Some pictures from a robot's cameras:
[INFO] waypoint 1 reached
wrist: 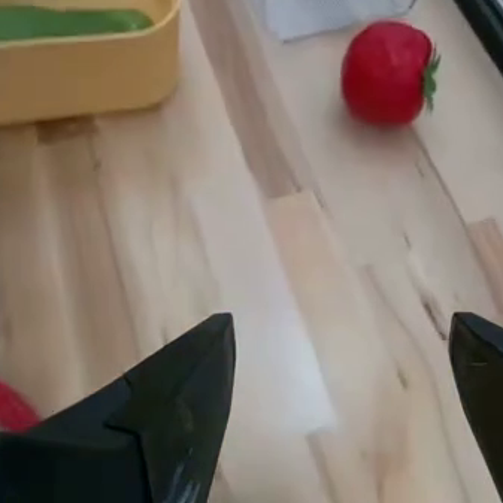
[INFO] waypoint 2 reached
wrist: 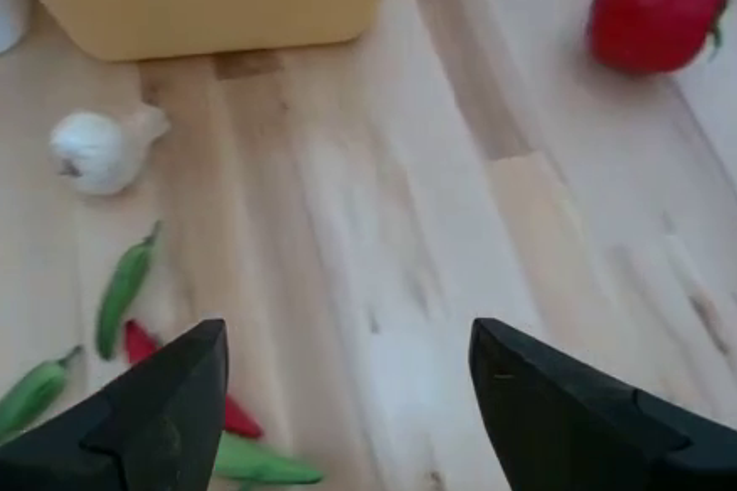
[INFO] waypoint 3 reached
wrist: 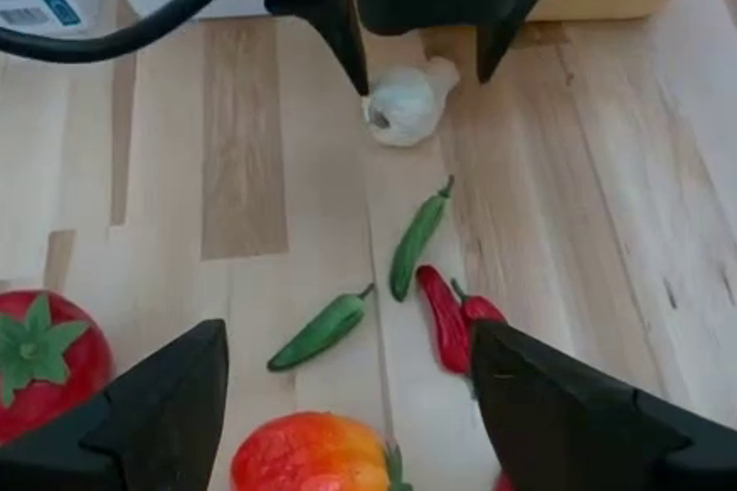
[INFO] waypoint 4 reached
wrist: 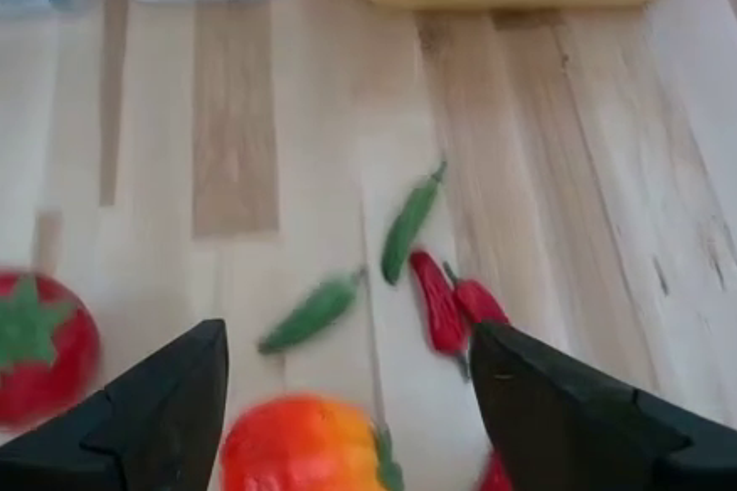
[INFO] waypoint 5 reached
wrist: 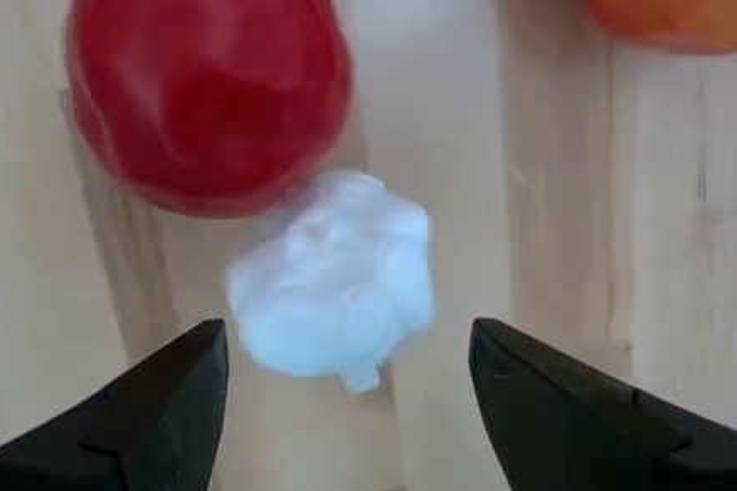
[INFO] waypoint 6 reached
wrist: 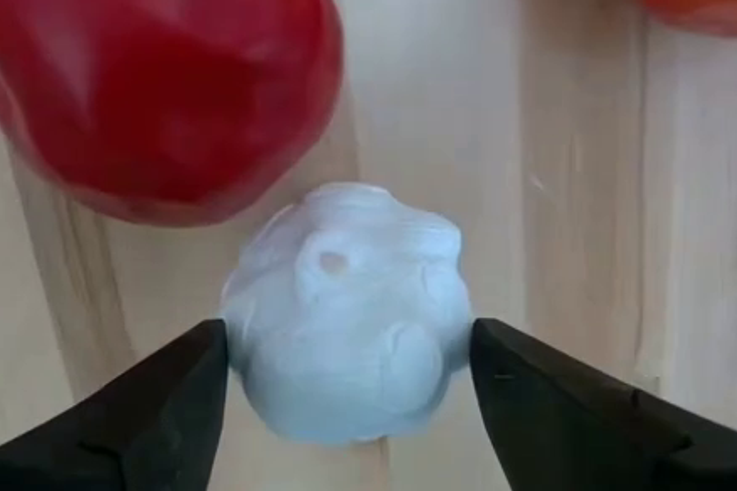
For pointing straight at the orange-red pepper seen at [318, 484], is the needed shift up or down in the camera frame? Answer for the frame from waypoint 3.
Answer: Shift down, then it points at the orange-red pepper seen at [318, 484].
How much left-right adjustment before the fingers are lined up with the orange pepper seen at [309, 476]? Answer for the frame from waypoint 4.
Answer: Close to 0.8 cm left.
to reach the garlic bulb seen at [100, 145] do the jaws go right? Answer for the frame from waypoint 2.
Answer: no
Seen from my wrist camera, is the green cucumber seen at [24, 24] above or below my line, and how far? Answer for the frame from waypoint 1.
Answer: Jog 8.7 cm up.
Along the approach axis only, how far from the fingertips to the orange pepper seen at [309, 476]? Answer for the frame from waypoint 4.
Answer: 4.3 cm more.
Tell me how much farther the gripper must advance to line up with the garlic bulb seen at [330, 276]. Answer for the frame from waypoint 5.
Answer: Approximately 2.1 cm.
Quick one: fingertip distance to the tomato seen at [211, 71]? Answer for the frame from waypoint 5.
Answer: 6.1 cm in a straight line.
